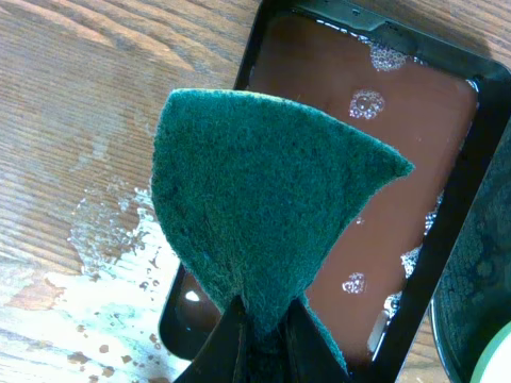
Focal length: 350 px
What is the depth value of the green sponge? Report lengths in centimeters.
I'd estimate 8.9 cm.
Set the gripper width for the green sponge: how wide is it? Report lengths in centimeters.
Looks like 5.9 cm.
